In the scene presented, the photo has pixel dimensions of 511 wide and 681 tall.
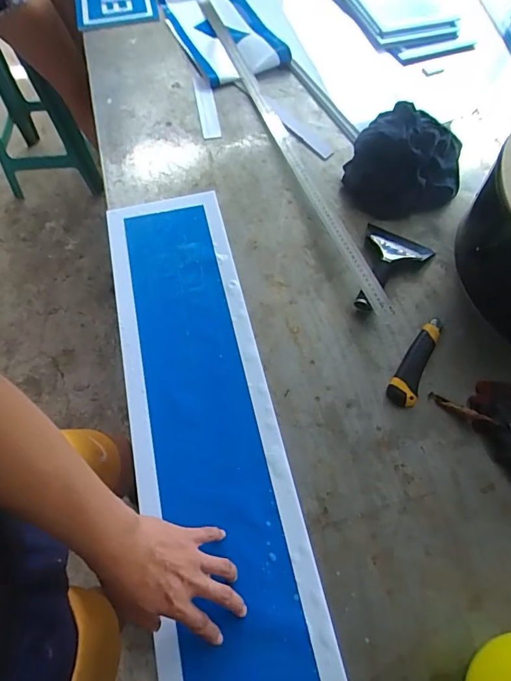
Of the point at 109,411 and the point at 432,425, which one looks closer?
the point at 432,425

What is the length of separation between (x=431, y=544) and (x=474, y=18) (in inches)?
45.11

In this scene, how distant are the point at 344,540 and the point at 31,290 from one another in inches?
57.31

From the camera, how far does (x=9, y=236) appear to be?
5.573ft

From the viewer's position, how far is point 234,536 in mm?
548

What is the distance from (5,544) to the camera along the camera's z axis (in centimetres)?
39.7

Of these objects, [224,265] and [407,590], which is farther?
[224,265]

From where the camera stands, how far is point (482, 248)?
2.256 feet

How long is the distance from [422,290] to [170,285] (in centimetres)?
41.6

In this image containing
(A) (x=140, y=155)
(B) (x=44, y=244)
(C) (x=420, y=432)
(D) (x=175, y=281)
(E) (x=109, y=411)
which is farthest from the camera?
(B) (x=44, y=244)

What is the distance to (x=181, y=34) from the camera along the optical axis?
1.045m

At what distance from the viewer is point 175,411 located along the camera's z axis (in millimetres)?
626

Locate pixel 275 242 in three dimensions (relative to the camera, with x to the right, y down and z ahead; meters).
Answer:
(0.035, -0.171, 0.768)

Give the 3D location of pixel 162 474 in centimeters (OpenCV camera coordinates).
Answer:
(-12.4, 18.0, 59.1)

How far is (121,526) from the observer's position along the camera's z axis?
1.322ft

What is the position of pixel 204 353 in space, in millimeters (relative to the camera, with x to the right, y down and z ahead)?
(-77, 20, 665)

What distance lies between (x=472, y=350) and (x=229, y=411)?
387 millimetres

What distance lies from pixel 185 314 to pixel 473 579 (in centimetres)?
52.5

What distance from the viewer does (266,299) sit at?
71.0cm

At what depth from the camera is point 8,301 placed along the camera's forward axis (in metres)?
1.577

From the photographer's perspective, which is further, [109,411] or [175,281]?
[109,411]

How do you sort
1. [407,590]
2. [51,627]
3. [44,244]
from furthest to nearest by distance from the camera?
1. [44,244]
2. [407,590]
3. [51,627]

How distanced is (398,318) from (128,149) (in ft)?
1.978
